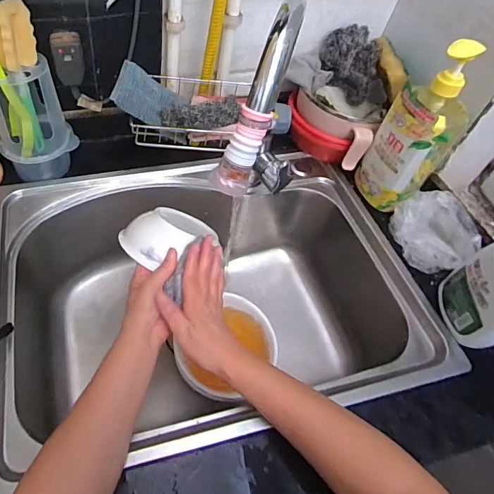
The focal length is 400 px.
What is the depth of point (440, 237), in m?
0.57
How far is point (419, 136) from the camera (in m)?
0.54
